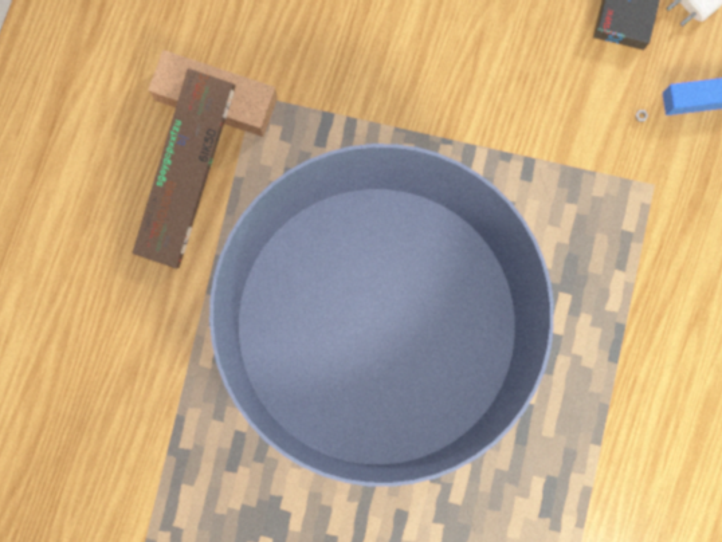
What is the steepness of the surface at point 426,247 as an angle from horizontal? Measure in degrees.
0
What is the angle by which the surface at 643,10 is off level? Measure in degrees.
0
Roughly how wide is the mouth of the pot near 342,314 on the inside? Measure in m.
0.252
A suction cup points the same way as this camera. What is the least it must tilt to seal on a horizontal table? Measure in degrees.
8
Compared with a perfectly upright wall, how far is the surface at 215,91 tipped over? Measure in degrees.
79
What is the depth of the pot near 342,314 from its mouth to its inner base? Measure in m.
0.125
